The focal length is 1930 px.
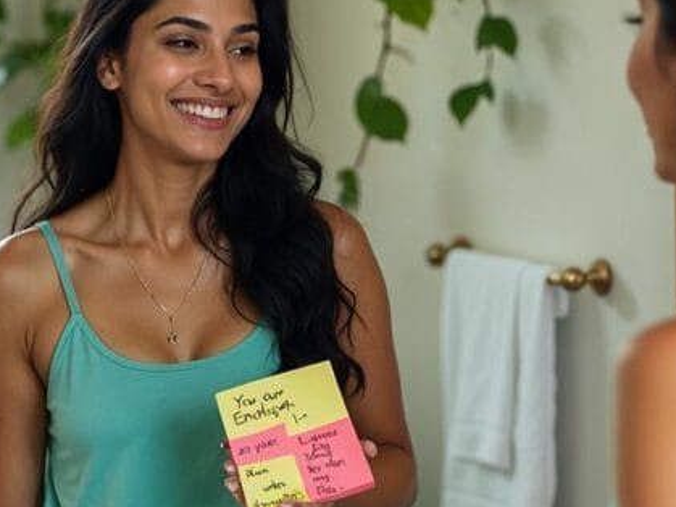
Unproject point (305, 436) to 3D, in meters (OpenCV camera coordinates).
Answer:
(-0.03, 0.15, 1.55)

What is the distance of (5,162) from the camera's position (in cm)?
156

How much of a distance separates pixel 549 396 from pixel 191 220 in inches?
18.6

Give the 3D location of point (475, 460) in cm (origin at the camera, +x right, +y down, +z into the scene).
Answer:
(13, 20, 185)

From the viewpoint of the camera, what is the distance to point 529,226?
1.88 metres

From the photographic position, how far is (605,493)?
188 cm

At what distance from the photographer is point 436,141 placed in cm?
181

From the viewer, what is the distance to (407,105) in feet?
5.83

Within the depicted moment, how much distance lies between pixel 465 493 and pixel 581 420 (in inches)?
5.9

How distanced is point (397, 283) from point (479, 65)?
0.24 meters

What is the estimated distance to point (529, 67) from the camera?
1874 millimetres

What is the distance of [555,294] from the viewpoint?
6.24ft

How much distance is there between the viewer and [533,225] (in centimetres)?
188

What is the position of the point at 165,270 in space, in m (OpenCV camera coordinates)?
(-0.14, 0.01, 1.59)

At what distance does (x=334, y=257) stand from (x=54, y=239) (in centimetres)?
26

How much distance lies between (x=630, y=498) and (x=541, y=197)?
36.5 inches

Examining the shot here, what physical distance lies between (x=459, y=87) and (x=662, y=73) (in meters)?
0.79

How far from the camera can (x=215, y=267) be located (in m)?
1.62
